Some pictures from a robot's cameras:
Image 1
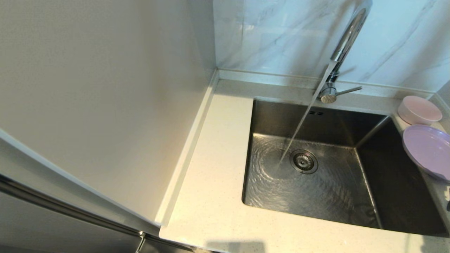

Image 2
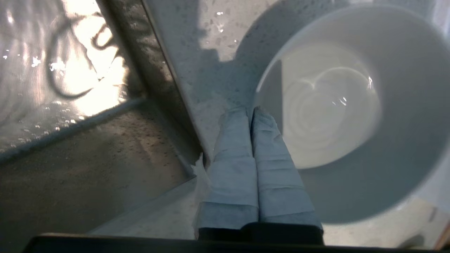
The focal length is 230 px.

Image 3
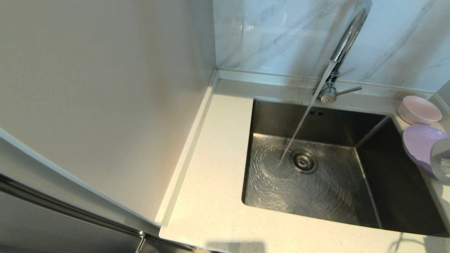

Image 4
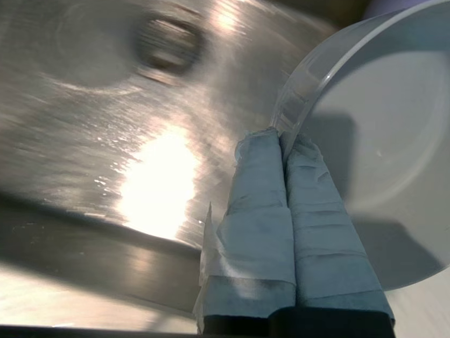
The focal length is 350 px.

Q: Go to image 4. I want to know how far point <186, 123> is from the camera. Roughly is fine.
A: Point <186, 123> sits about 49 centimeters away.
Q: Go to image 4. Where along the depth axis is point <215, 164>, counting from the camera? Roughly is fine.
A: I'd say 48 centimeters.
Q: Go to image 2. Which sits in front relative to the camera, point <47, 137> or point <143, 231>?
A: Point <143, 231> sits closer.
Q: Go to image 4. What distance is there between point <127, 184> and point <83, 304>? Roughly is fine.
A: It comes to 23 centimeters.
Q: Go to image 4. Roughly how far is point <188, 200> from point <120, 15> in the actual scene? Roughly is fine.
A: 28 centimeters
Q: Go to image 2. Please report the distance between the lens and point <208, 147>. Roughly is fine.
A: Maybe 17 centimeters.
